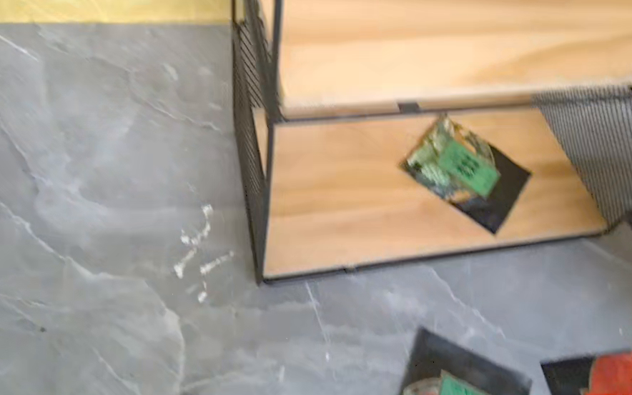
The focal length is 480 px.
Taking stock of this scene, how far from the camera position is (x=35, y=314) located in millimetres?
313

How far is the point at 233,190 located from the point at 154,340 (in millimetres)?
128

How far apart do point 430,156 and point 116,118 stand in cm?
27.6

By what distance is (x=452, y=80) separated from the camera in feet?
0.82

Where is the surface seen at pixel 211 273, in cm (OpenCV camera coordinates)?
(-7.7, 5.3, 34.8)

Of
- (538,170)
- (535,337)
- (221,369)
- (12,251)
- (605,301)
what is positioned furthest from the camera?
(538,170)

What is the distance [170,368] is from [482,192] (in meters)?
0.28

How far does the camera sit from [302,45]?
24.7 centimetres

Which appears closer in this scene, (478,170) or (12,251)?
(12,251)

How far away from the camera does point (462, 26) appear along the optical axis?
0.28 meters

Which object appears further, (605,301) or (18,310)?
(605,301)

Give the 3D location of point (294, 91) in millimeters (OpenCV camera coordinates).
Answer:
(-10, -47, 225)

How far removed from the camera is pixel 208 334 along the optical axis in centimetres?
32.3

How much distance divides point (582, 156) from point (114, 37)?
1.499ft

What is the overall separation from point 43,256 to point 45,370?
0.08 metres

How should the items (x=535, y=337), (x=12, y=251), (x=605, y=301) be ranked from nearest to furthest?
(x=12, y=251), (x=535, y=337), (x=605, y=301)

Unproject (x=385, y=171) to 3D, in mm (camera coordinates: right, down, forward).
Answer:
(58, -20, 408)

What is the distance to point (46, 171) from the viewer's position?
0.37 meters

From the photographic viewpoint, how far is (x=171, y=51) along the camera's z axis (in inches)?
18.49

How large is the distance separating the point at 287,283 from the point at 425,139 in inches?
7.07

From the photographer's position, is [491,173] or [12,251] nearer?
[12,251]

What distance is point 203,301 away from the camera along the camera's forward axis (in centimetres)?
33.5

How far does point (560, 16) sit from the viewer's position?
294 mm
